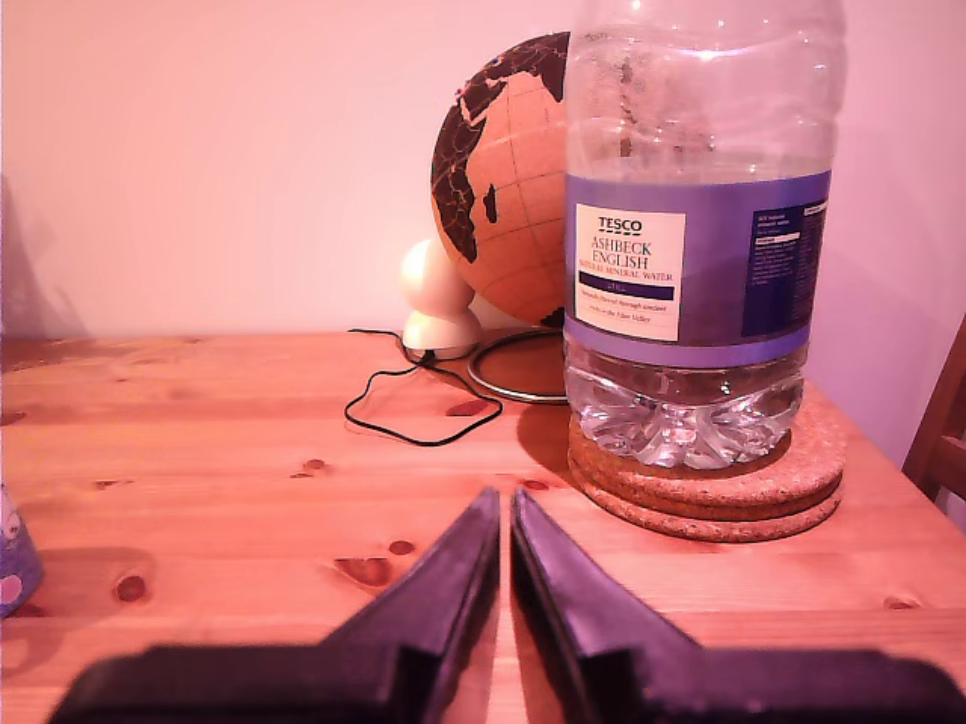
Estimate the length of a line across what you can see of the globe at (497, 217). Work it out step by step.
True size ≈ 19.7 cm
Opposite edges: (496, 307), (501, 55)
Apparent size = √((501 - 496)² + (307 - 55)²) = 252 px
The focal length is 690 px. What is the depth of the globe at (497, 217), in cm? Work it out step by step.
Distance from the camera = focal length · true size / apparent size = 690 · 19.7 / 252 = 53.9 cm
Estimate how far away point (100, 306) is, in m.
0.80
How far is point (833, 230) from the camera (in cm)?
71.3
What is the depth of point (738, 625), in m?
0.36
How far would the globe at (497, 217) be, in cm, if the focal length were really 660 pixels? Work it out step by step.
Distance from the camera = focal length · true size / apparent size = 660 · 19.7 / 252 = 51.6 cm
